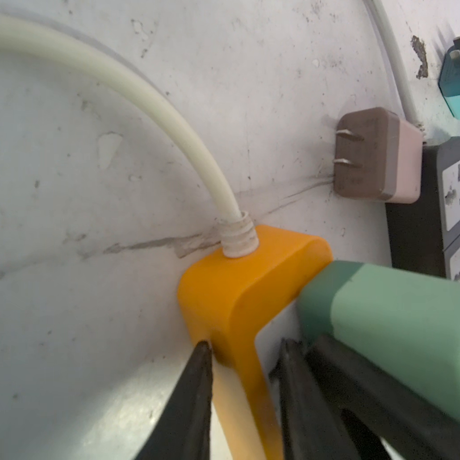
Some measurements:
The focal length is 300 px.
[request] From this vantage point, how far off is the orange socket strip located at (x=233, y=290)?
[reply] 3.5 in
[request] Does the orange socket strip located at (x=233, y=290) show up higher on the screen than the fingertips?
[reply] yes
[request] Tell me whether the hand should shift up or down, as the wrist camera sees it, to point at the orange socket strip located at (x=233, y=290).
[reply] up
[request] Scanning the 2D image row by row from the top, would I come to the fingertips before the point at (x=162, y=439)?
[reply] yes
